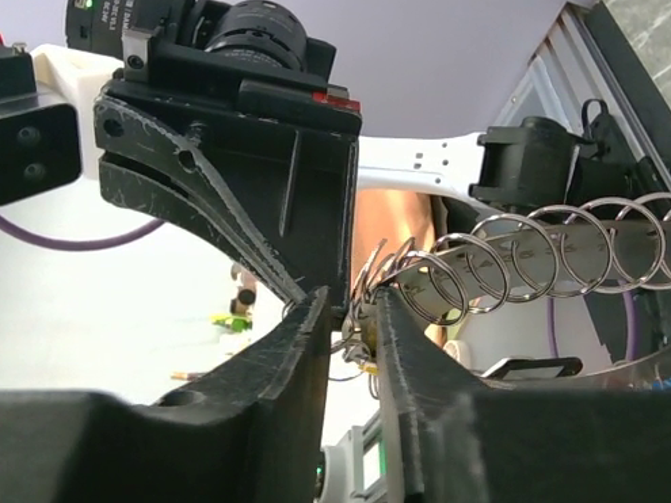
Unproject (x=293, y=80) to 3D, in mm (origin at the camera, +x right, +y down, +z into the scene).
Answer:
(-17, -70, 218)

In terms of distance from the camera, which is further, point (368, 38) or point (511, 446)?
point (368, 38)

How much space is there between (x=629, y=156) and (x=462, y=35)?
29.2 centimetres

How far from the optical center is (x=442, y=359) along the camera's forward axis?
0.301 ft

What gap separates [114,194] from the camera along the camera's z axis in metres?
0.230

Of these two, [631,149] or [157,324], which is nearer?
[631,149]

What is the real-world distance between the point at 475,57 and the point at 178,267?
94.49 inches

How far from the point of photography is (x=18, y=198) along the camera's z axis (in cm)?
23.9

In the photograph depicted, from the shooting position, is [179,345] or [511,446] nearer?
[511,446]

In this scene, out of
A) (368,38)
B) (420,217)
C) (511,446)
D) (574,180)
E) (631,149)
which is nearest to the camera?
(511,446)

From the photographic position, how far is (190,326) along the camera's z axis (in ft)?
8.972

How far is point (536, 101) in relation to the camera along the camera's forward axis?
69.1 cm

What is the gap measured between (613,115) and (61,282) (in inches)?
108.13

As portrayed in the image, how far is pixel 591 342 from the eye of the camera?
501mm

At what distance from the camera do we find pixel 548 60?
0.674m

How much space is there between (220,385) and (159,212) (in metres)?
0.159

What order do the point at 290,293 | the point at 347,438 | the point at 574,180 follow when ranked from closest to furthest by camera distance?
the point at 290,293 → the point at 574,180 → the point at 347,438

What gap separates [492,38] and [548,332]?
391 mm

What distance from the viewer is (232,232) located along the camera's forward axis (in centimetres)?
19.9

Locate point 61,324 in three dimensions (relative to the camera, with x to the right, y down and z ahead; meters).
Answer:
(-1.302, 0.347, 2.629)

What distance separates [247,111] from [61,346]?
2722mm

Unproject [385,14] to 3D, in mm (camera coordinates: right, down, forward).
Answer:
(64, -302, 662)

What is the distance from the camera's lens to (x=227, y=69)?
0.704 feet
